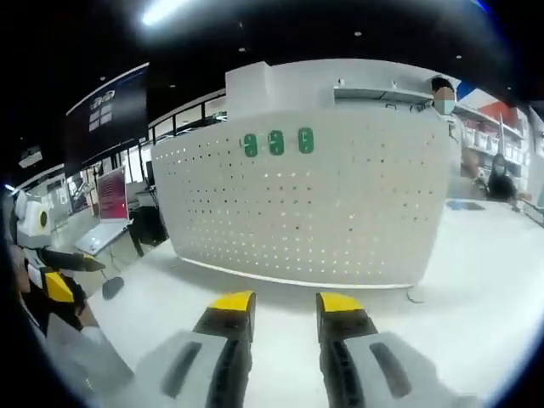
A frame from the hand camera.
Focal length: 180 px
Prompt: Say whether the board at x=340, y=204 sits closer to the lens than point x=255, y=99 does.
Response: yes

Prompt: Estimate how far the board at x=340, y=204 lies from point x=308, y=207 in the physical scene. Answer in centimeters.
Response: about 5.7 centimeters

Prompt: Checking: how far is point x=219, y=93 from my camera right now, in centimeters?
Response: about 316.8 centimeters

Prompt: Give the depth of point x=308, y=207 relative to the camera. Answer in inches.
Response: about 12.8 inches

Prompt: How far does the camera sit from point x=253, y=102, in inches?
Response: about 96.9 inches

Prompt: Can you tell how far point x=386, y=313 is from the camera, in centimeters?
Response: about 27.3 centimeters

